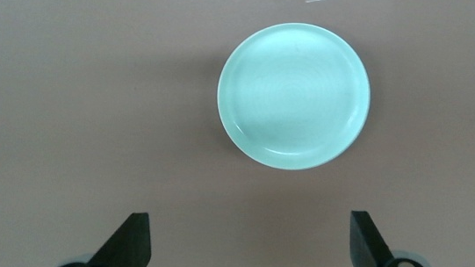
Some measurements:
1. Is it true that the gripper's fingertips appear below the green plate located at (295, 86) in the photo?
yes
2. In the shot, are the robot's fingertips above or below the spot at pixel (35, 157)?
below
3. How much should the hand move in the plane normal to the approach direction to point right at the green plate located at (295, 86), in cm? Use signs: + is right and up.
[4.0, 4.4]
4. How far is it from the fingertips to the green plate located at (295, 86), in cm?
27.3
